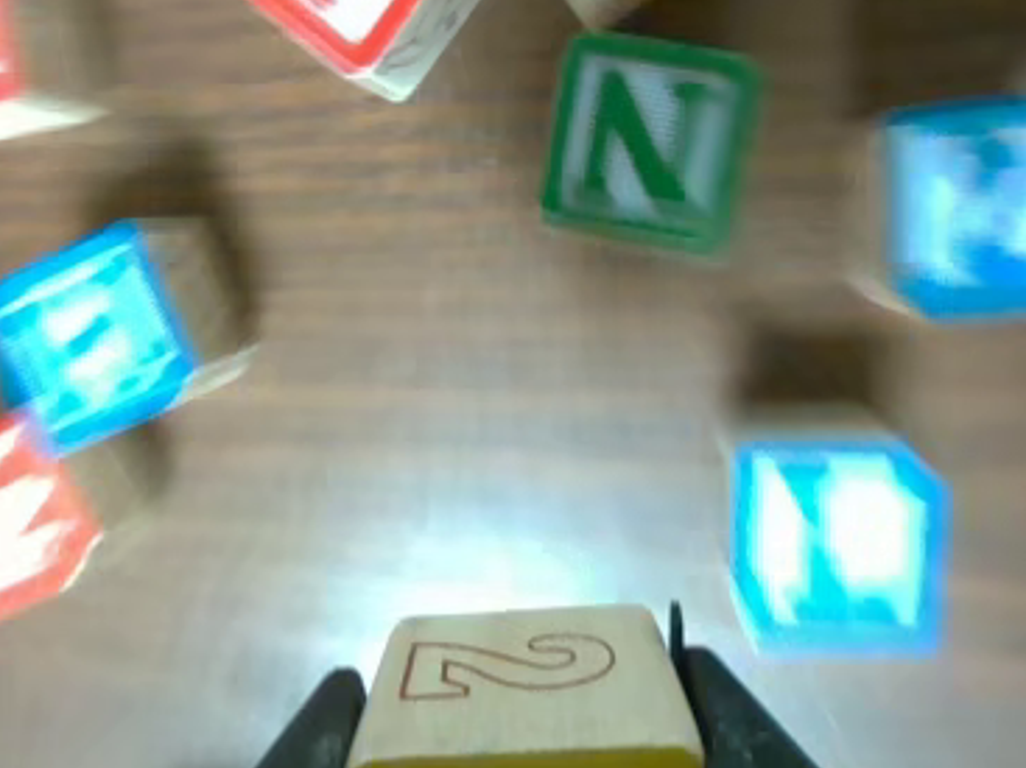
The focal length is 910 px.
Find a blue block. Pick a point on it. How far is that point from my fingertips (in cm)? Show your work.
Where the fingertips would meet: at (495, 736), depth ≈ 9.5 cm
Blue block: at (93, 361), depth ≈ 15.8 cm
Forward = object depth − fingertip depth = 15.8 − 9.5 = 6.3 cm
Right of the fingertips ≈ -7.0 cm
Down from the fingertips ≈ -4.2 cm
Straight-line distance = √(forward² + right² + down²) = √(6.3² + (-7.0)² + (-4.2)²) = 10.3 cm
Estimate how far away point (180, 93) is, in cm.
17.7
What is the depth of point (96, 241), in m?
0.154
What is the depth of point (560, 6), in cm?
16.6
